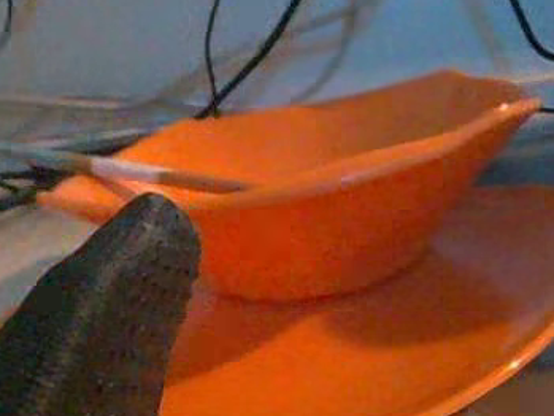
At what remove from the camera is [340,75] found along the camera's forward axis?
0.56 meters

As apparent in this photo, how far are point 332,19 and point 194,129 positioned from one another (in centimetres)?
23.8

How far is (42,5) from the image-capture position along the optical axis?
56.5cm

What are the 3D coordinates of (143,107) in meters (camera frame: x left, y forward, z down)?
(0.116, 0.580, -0.089)

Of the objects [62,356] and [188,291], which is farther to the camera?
[188,291]

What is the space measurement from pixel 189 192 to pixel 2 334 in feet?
0.72

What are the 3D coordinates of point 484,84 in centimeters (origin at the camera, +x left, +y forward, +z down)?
(-9.5, 28.3, -5.6)

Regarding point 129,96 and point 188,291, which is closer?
point 188,291

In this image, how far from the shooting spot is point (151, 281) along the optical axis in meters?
0.09

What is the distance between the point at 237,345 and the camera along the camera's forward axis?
0.23 m

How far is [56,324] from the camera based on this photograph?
0.07 metres

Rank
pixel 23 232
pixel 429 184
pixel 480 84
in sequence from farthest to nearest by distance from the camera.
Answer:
pixel 23 232
pixel 480 84
pixel 429 184

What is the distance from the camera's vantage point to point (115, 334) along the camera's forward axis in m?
0.08

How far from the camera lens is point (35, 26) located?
0.57 metres

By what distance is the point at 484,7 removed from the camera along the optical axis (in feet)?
1.72

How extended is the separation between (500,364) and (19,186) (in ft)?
1.59

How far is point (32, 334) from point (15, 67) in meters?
0.57

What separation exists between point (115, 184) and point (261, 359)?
0.11 m

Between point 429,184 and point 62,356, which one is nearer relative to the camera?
point 62,356

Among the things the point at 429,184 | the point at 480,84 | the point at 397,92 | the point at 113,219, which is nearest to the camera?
the point at 113,219

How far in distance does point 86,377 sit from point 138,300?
0.01m

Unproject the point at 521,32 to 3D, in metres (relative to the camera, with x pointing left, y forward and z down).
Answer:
(-0.209, 0.525, -0.150)

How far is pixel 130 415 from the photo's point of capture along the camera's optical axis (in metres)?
0.08
